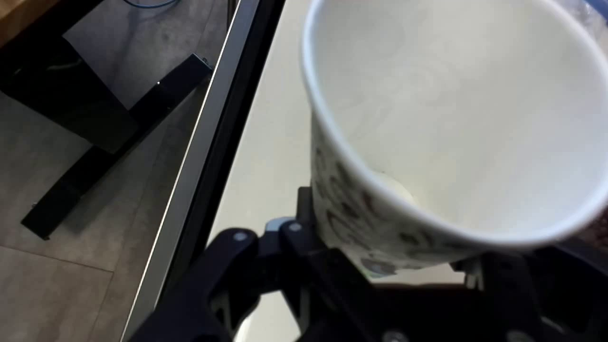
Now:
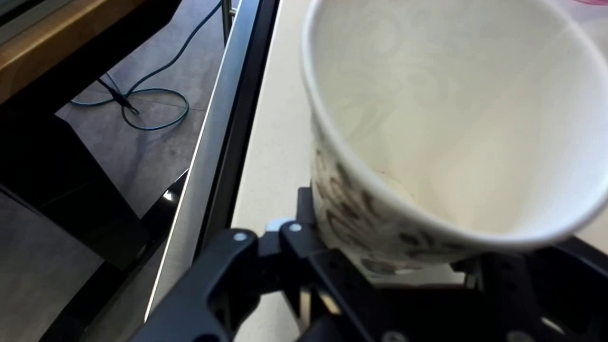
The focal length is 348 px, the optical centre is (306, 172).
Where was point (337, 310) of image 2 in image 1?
on the gripper
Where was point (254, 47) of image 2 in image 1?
[252, 43]
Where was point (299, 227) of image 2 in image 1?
on the gripper
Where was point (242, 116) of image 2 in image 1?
[231, 118]
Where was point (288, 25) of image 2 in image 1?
[281, 51]
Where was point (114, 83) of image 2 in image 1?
out of view
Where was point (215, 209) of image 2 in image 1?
[200, 198]
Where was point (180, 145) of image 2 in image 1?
[174, 30]
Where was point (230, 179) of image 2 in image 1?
[214, 176]
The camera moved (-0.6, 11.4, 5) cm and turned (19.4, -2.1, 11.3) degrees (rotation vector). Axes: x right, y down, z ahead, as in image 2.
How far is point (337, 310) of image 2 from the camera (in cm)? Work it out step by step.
Match in image 1: it moves with the camera, so can't triangulate
Depth by eye ≈ 7.9 cm
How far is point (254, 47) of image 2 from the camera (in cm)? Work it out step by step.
Match in image 1: (252, 43)
Lens distortion: small
Corrected for the turn = (252, 43) rotated by (-19.4, 2.1, -11.3) degrees = (256, 177)
Disparity in y = 177 - 47 = 130 px
Pixels from centre = 177 - 172 = 5 px
Depth = (focal length * move down - pixels from centre * move ahead) / disparity = (348 * 11.4 - 5 * 5) / 130 = (3967.2 - 25) / 130 = 3942.2 / 130 = 30.3 cm
